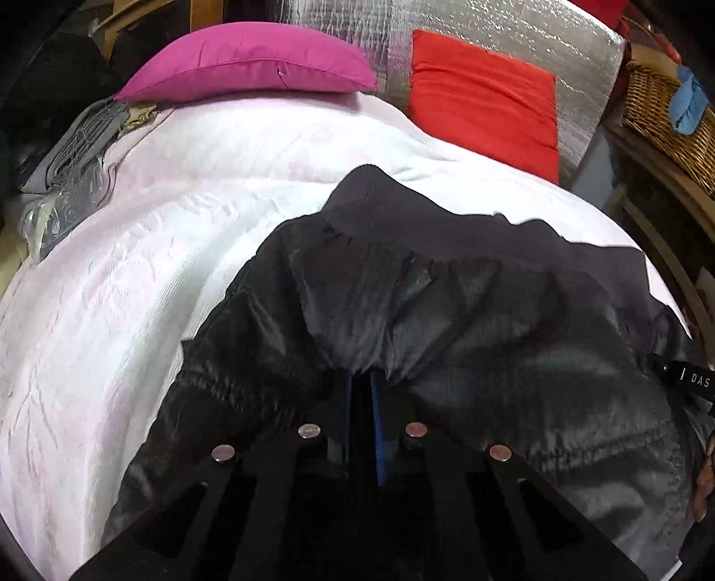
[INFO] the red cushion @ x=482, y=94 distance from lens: 43.6 cm.
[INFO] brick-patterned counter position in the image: Not in this picture.
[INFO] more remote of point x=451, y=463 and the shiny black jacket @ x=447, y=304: The shiny black jacket @ x=447, y=304.
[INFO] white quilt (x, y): x=178, y=214
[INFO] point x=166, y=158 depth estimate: 29.3 cm.
